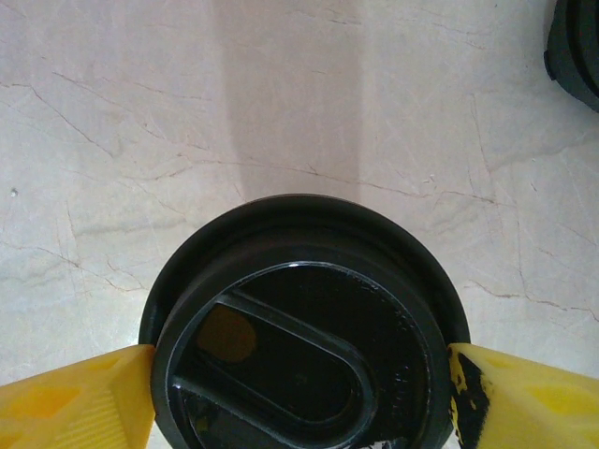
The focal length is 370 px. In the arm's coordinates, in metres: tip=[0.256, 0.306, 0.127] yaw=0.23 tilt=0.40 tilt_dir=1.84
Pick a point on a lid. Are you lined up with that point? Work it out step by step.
Lid: at (300, 322)
Where the gripper would land: (301, 364)
Offset right in the image ~ 0.000 m
Offset up in the image ~ 0.013 m
Image right, in the arm's axes = (cos(yaw), sin(yaw)) = (cos(0.23), sin(0.23)) = (0.974, 0.228)
Image up, in the arm's axes = (-sin(yaw), cos(yaw)) = (-0.228, 0.974)
Move = offset right * image right + offset up * image up = 0.000 * (0.974, 0.228) + 0.013 * (-0.228, 0.974) = (-0.003, 0.013) m
Goal = tip + move = (0.256, 0.306) + (-0.003, 0.013) = (0.253, 0.319) m
Length of the move = sqrt((-0.003)**2 + 0.013**2) = 0.013 m
Lined up (within 0.02 m)? 0.013 < 0.02, so yes
